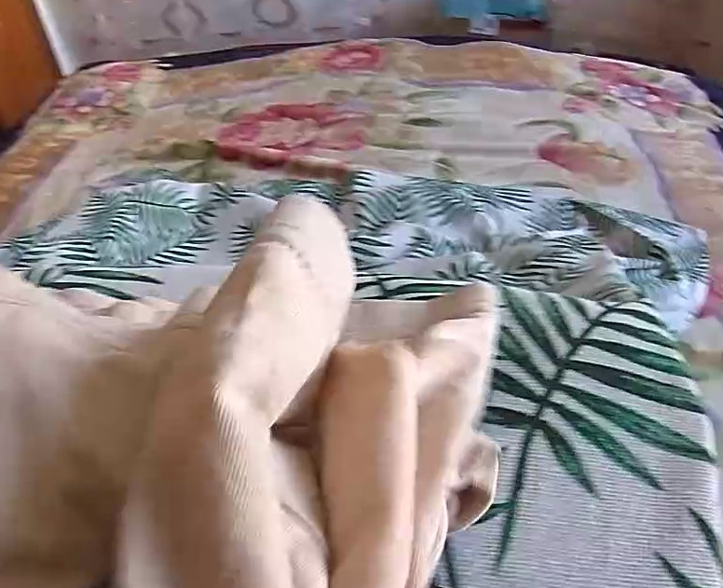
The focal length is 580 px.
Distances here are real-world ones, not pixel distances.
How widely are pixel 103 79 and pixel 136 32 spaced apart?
0.932 m

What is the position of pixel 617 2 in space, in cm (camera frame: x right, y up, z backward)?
(82.4, 94.3, -152.1)

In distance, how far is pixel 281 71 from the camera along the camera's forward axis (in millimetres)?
1073

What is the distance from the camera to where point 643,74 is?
0.980 m

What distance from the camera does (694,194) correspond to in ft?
2.275

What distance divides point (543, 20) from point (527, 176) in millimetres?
1229

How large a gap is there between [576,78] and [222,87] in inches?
26.18

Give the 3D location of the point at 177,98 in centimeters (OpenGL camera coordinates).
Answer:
(-34.3, 39.7, -104.8)

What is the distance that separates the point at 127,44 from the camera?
1.895 metres

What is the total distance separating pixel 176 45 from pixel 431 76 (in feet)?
4.239

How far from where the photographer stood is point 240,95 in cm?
101.4

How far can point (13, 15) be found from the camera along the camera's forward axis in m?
1.608

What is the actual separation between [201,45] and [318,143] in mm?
1363

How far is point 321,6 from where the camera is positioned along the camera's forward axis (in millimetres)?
1746

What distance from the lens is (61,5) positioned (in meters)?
1.786

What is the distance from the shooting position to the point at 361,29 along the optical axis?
1.784 meters

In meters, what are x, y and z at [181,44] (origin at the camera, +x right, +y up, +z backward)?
(-0.607, 0.932, -1.882)
